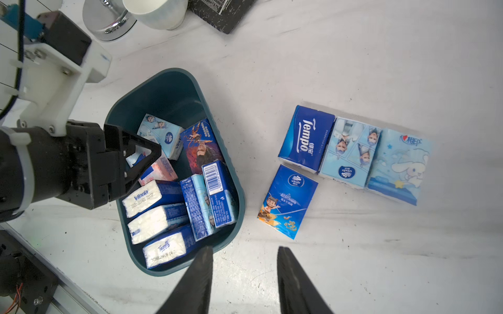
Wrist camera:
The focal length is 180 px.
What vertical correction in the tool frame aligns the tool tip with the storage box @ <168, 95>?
up 4.3cm
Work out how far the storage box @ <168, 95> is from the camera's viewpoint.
around 29.3cm
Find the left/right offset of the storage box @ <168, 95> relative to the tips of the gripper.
left 12.7cm
